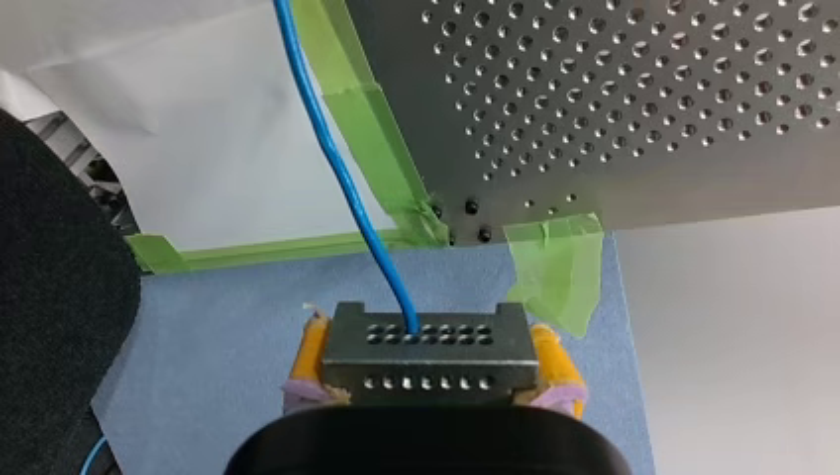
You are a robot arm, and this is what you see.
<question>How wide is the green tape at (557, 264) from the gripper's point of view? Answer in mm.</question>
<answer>66</answer>
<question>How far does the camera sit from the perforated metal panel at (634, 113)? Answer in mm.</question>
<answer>363</answer>
